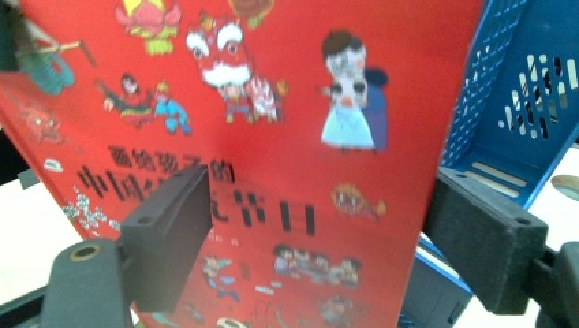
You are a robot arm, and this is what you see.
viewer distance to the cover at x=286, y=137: 98 mm
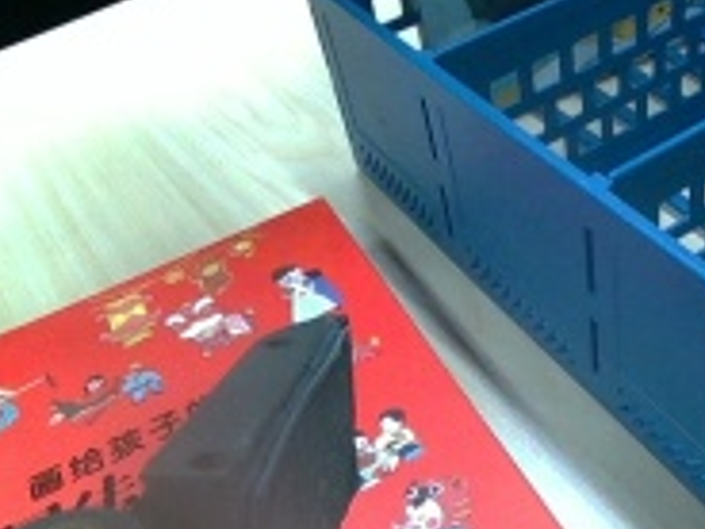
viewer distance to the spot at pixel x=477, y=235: 282 mm
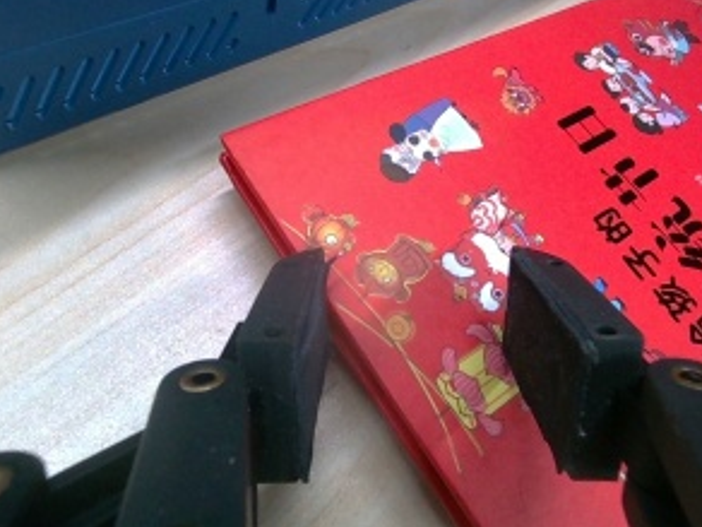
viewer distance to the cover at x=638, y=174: 129 mm
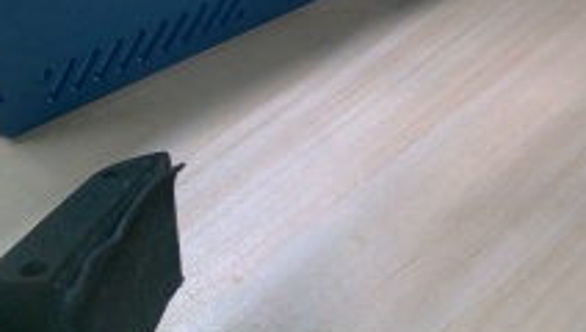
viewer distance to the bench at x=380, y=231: 164 mm
